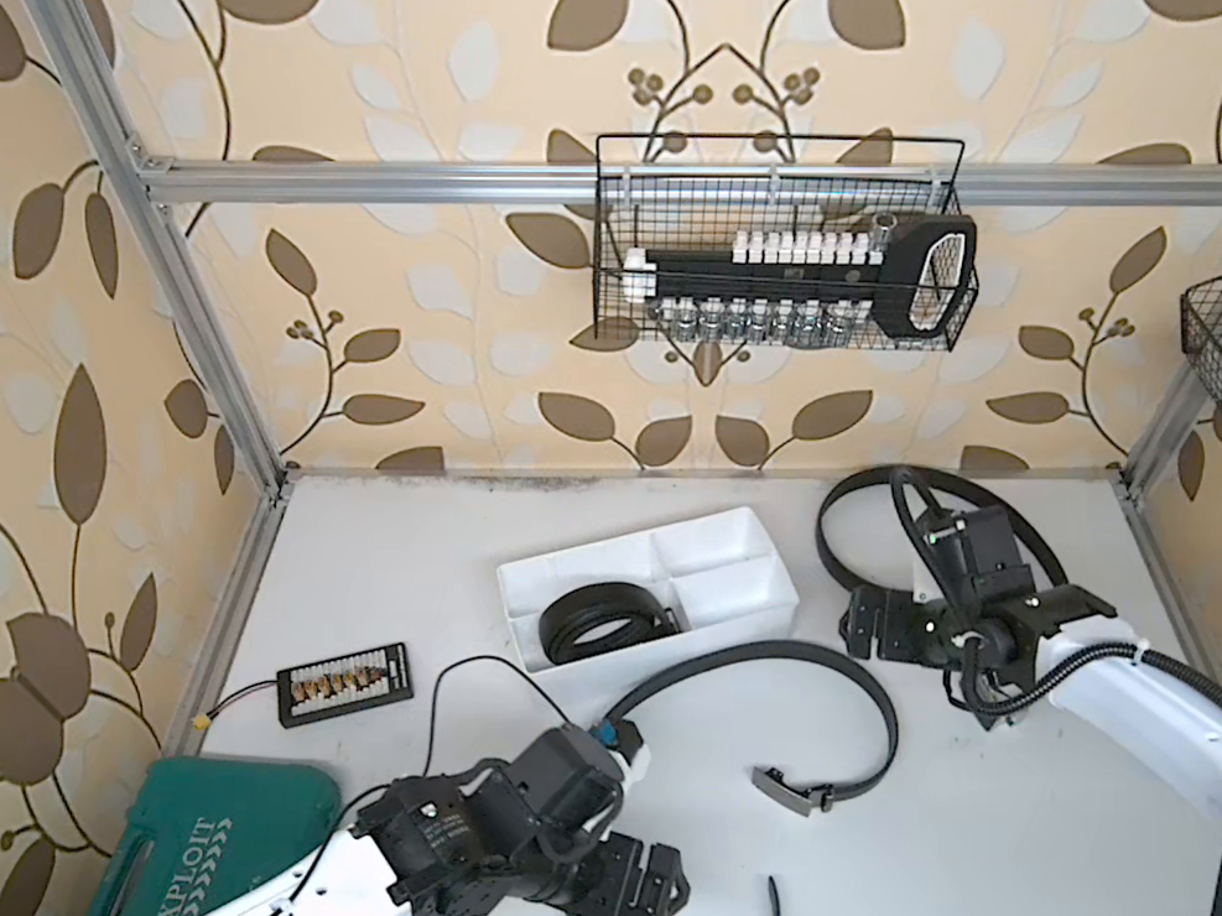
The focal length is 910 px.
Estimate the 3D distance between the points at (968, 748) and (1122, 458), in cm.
53.5
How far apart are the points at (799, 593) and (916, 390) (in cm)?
34.1
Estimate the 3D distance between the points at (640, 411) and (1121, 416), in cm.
63.2
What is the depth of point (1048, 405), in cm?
117.8
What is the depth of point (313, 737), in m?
0.991
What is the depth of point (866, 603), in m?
0.837
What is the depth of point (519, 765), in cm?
58.6
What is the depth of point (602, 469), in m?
1.256
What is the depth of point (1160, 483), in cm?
124.0
